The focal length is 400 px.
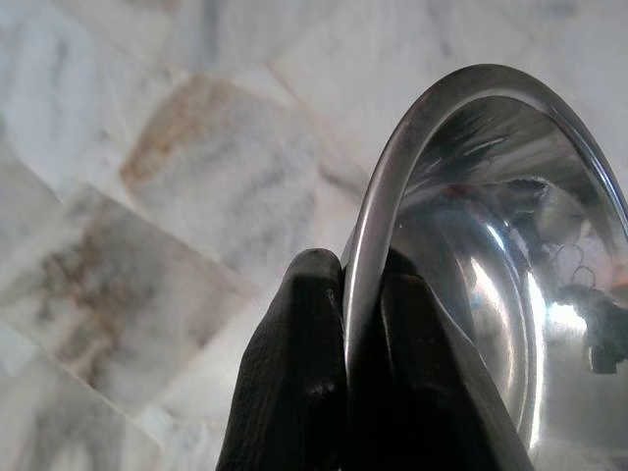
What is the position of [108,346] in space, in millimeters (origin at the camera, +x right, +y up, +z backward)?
(-433, -224, -821)

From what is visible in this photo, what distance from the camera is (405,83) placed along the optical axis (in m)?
0.783

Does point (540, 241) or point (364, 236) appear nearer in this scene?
point (364, 236)

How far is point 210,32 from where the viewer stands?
0.874 meters

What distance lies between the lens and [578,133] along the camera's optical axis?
14.5 centimetres

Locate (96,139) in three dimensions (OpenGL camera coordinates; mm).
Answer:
(-491, 221, -877)

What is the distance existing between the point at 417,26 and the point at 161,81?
0.562 metres

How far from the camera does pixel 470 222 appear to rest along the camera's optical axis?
0.165 metres

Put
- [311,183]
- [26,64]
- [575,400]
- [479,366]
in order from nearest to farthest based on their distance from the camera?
[479,366] → [575,400] → [311,183] → [26,64]

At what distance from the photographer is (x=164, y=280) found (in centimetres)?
81.6

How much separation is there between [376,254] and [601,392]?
0.495 ft

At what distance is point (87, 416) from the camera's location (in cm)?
81.0

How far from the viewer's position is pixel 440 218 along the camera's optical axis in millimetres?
155

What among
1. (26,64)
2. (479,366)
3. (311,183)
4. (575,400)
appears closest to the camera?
(479,366)

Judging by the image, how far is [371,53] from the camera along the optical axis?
2.655ft

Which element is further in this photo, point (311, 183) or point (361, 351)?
point (311, 183)

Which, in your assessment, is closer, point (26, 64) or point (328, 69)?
point (328, 69)

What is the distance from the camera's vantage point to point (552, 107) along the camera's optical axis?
131mm

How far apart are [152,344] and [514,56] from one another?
93.2cm

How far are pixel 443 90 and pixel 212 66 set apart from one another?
2.878 feet

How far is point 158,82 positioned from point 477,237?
35.02 inches

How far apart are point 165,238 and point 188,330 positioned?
0.194 metres

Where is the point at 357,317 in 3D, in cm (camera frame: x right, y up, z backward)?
(0.7, -1.4, -6.8)
